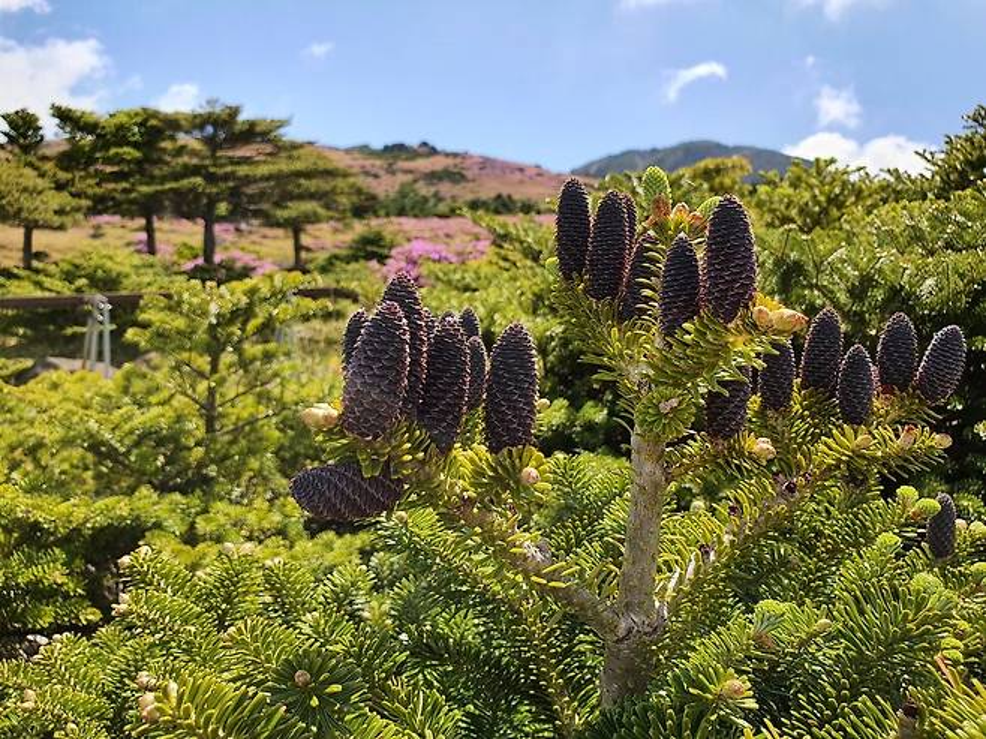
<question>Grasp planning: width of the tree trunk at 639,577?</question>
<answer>around 0.6 in</answer>
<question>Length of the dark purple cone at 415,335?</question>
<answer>around 2.1 in</answer>
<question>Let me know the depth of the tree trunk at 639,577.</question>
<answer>around 17.8 in</answer>
